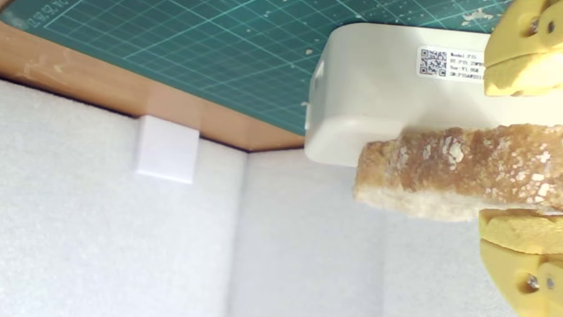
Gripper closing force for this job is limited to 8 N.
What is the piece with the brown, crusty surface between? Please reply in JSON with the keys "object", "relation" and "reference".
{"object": "crusty brown piece", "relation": "between", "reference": "gripper fingers"}

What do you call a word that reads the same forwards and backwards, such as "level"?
It is called a palindrome.

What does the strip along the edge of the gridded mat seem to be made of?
It seems to be made of wood.

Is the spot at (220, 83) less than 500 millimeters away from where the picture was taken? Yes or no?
Yes.

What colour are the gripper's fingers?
The gripper's fingers are yellow.

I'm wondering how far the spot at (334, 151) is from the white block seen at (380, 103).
Roughly 61 millimeters in a straight line.

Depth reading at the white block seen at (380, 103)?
Roughly 248 millimeters.

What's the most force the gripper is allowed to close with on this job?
The gripper may close with at most 8 N.

